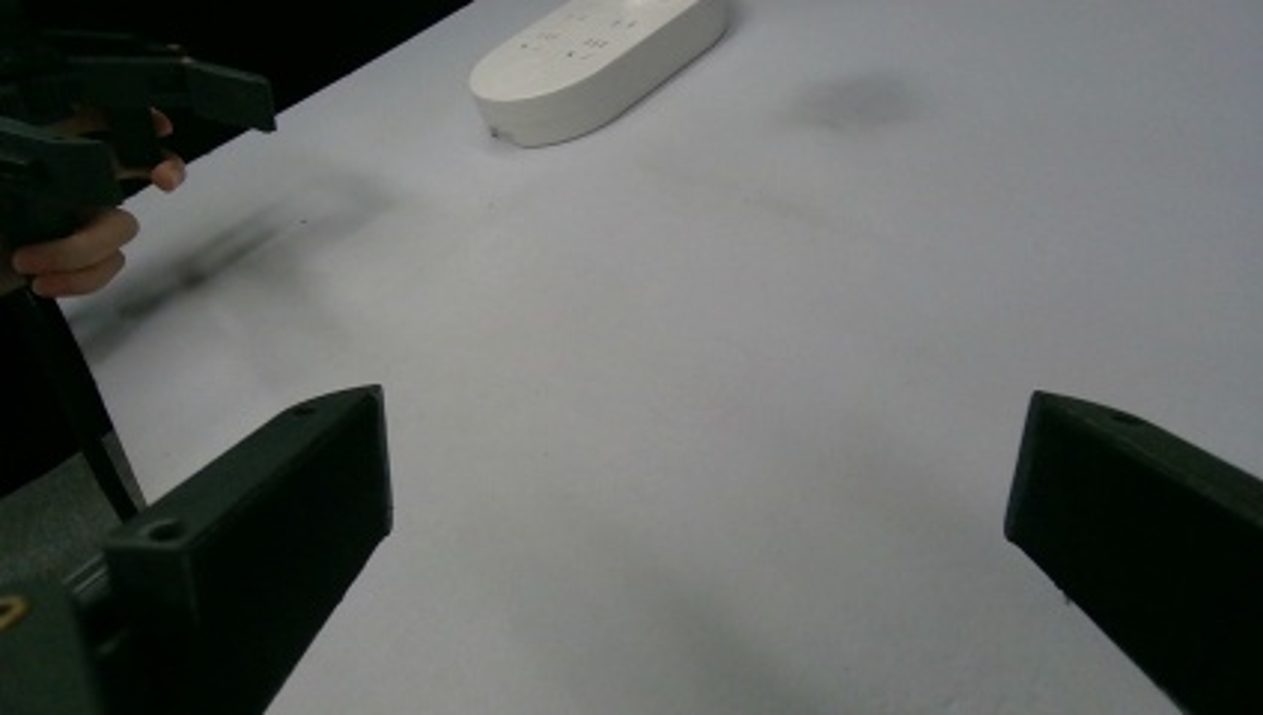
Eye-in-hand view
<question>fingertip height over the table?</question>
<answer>84 millimeters</answer>
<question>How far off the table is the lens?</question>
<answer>171 millimeters</answer>
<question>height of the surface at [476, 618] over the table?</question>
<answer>0 millimeters</answer>
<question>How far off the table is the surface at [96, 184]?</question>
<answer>99 millimeters</answer>
